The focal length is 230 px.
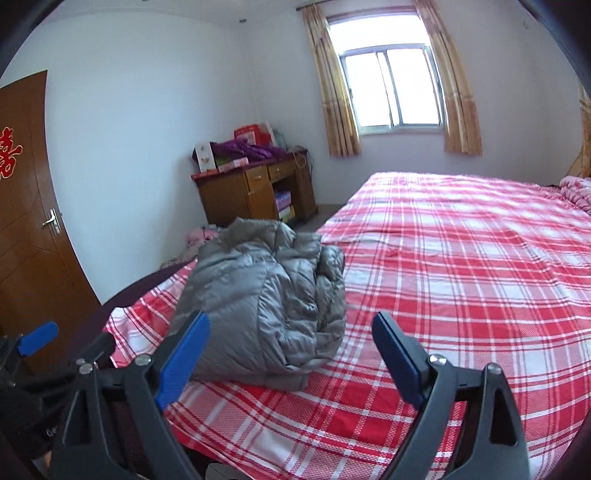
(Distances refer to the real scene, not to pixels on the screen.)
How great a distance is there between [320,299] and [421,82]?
2.540 meters

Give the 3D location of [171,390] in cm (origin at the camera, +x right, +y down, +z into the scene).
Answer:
(-4.4, 5.2, 6.5)

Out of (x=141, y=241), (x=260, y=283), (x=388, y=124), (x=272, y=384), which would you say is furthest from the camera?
(x=388, y=124)

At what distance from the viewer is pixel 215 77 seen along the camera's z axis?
1811 millimetres

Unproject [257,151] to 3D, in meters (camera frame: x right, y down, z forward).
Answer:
(-0.263, -0.858, 1.774)

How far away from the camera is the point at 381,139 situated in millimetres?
2012

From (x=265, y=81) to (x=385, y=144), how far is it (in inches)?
64.79

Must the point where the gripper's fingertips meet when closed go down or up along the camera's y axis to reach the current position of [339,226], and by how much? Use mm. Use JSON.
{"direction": "up", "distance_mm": 119}

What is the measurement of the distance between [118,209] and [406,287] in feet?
5.830

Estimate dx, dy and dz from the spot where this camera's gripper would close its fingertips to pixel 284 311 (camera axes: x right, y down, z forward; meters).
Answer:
(-0.006, 0.038, 0.151)

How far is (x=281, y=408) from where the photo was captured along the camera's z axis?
23.5 centimetres

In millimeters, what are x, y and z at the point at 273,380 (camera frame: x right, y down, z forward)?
(-18, 155, 242)

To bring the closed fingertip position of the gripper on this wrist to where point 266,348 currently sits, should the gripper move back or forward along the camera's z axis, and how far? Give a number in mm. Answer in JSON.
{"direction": "forward", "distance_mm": 95}

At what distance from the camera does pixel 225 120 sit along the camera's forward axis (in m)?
2.062

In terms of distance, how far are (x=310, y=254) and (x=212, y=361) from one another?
23.7 centimetres

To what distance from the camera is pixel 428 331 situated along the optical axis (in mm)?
275

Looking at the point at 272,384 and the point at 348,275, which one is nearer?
the point at 272,384

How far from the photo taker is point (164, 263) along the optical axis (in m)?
1.679

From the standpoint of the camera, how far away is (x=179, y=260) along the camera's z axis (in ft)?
5.467

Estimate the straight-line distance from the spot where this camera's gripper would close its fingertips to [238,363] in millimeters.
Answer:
138

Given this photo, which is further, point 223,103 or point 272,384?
point 223,103

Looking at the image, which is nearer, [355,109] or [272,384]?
[272,384]

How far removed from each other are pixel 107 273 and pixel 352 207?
1645 mm

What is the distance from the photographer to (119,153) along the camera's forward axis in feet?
4.006

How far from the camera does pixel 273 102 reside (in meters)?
2.321

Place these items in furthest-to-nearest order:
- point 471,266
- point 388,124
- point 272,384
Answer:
point 388,124
point 471,266
point 272,384

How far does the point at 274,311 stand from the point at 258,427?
0.150 meters
